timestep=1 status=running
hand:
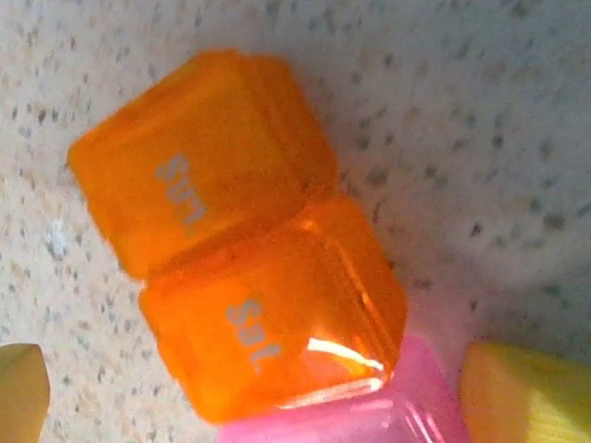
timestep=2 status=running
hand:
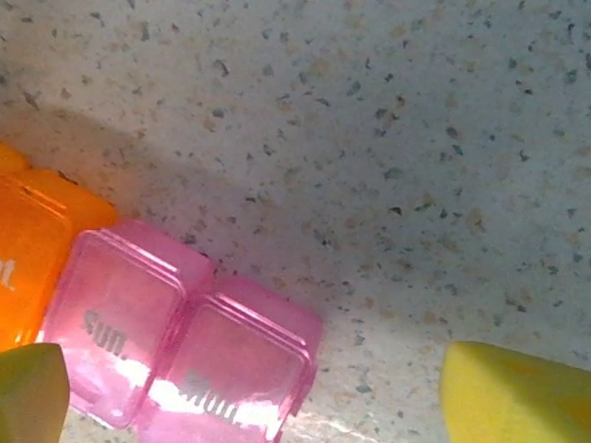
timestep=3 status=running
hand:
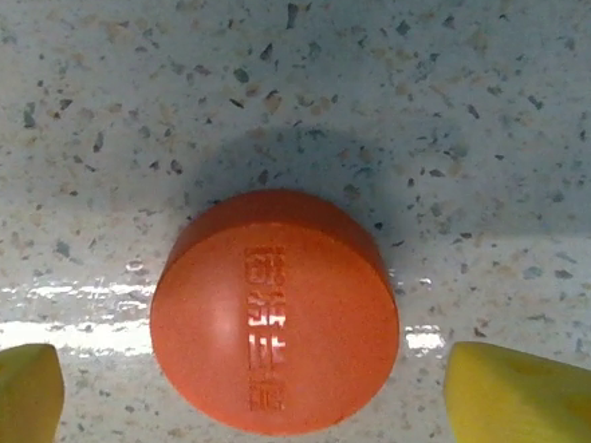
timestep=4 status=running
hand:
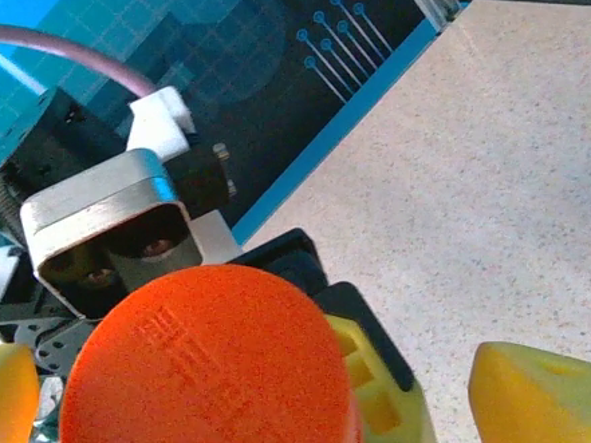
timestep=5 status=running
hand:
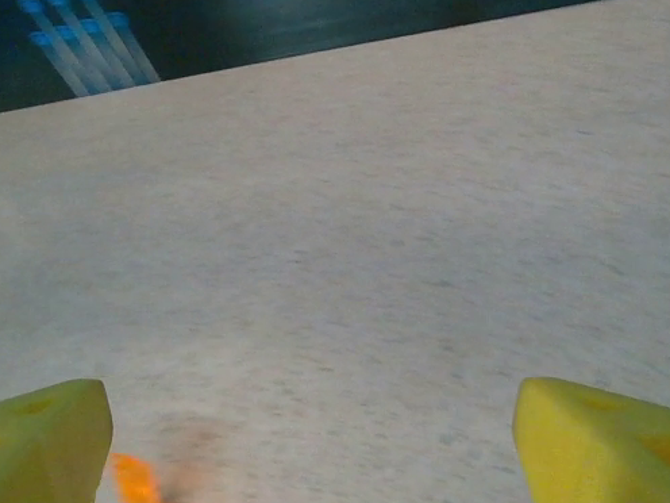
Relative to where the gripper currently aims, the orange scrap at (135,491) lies 3.6 inches left and 7.4 inches down.
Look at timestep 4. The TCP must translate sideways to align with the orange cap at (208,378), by 0.3 inches left.
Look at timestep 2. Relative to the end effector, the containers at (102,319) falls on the left.
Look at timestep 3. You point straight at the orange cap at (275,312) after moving 0.2 inches right and 0.1 inches up.
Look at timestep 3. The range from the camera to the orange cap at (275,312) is 4.1 inches.
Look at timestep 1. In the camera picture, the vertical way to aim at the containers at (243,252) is up.
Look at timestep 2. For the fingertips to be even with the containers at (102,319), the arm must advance 0.7 inches.
